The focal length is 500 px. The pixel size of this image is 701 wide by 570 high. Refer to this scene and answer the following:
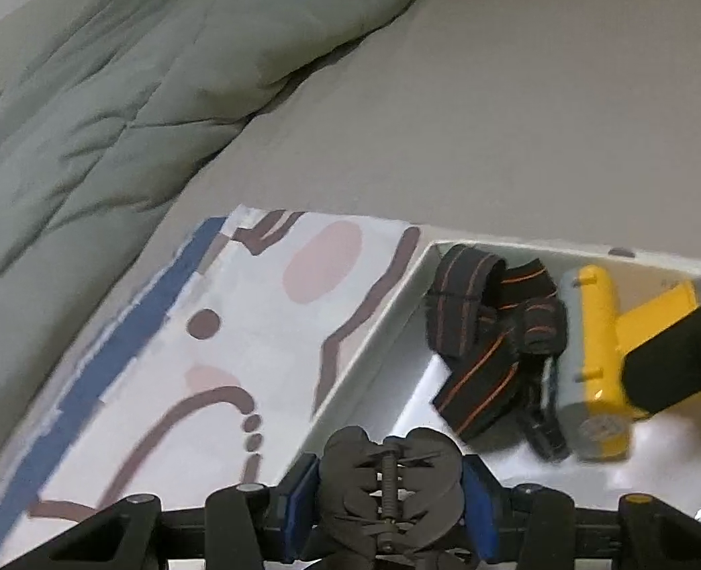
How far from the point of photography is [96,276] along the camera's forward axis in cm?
47.5

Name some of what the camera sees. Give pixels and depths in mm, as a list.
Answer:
- rumpled grey-green quilted duvet [122, 81]: 547 mm
- bed [560, 81]: 451 mm

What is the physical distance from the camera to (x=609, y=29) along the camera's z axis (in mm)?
513

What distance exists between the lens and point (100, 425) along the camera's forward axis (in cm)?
30.1

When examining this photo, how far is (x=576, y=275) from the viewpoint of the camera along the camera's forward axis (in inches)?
7.71

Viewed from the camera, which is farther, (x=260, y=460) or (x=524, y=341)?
(x=260, y=460)

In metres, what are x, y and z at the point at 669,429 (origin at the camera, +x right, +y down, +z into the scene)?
(0.137, 0.059, 0.178)

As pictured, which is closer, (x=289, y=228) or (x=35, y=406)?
(x=289, y=228)

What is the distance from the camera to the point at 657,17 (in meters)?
0.507

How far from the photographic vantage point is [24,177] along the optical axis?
47.0 centimetres

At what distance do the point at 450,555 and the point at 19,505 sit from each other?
31.3cm

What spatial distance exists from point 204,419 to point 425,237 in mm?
173

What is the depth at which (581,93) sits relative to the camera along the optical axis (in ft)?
1.386

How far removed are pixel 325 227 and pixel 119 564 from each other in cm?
29.2

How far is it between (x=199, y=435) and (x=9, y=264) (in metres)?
0.329

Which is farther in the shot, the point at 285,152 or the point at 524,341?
the point at 285,152

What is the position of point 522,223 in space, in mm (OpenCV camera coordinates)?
(116, -44, 326)

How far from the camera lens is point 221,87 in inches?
23.43
